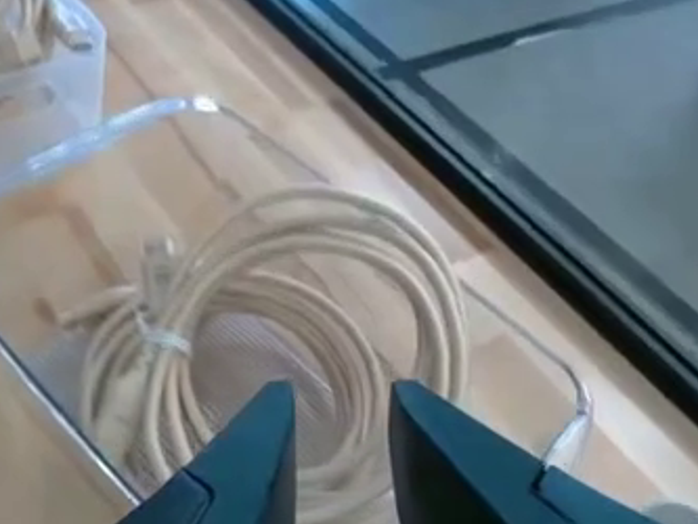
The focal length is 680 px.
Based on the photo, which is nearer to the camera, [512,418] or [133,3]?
[512,418]

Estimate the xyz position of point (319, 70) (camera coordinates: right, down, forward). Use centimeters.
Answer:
(-2.5, -15.3, 55.9)

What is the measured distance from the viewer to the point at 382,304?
0.413 meters

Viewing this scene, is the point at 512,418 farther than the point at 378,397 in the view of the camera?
Yes

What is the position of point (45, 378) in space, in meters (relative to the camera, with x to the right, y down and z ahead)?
(-0.152, 0.058, 0.328)

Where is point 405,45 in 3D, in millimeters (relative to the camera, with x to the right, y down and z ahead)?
(180, -711, 2319)

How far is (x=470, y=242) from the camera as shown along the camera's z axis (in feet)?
1.527

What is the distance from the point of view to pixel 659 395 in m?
0.412

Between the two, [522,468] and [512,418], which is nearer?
[522,468]

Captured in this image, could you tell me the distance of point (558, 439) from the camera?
1.197ft

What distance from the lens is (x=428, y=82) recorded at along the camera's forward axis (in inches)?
86.60

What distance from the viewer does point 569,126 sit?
7.215ft

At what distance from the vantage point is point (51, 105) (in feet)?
1.320

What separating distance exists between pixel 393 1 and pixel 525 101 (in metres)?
0.625

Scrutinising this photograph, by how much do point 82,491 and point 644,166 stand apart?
213.5 cm

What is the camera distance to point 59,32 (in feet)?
1.286

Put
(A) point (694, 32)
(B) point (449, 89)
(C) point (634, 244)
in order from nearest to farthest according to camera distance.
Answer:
(C) point (634, 244) < (B) point (449, 89) < (A) point (694, 32)

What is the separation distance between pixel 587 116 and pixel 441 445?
7.711ft

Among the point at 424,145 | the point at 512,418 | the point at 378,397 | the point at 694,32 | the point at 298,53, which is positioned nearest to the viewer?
the point at 378,397

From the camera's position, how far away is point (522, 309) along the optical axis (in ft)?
1.428

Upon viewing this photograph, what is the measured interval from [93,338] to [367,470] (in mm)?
174

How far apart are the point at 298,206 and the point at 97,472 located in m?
0.154

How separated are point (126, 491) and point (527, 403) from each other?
222 millimetres
